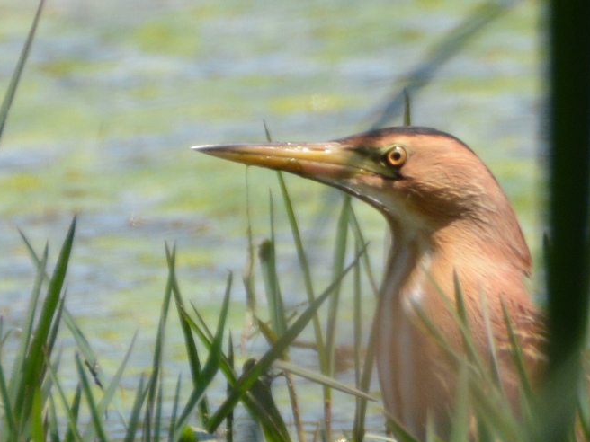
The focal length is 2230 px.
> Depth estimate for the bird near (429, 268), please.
Approximately 0.617 m.
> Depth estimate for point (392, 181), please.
Approximately 0.620 m.
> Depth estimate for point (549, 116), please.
Approximately 0.291 m.
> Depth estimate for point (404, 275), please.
Approximately 0.622 m.
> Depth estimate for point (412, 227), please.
Approximately 0.623 m.
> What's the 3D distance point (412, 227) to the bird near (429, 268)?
Approximately 0.014 m.
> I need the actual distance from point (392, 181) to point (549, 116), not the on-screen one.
Approximately 0.329 m.
